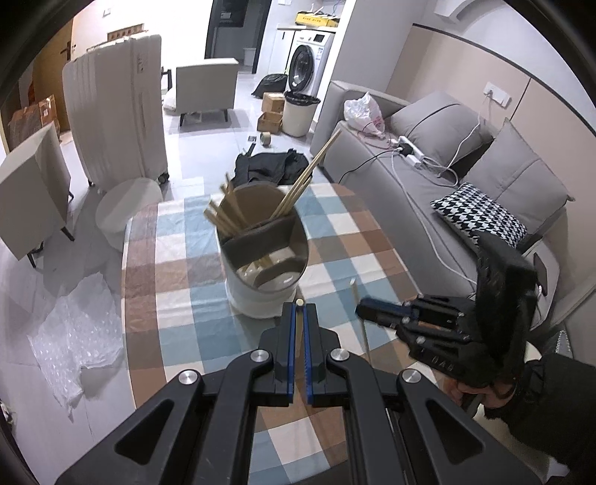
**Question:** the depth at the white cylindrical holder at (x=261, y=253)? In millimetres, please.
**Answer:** about 310mm

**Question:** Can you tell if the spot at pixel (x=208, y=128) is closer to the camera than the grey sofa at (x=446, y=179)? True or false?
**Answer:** false

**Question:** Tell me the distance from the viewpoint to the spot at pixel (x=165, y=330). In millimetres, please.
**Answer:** about 307mm

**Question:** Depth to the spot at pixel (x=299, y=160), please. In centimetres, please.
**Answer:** about 109.3cm

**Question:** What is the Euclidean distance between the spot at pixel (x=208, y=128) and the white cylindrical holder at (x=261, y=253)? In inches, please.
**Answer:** about 59.0in

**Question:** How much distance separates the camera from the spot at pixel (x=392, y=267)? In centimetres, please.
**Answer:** about 48.5cm

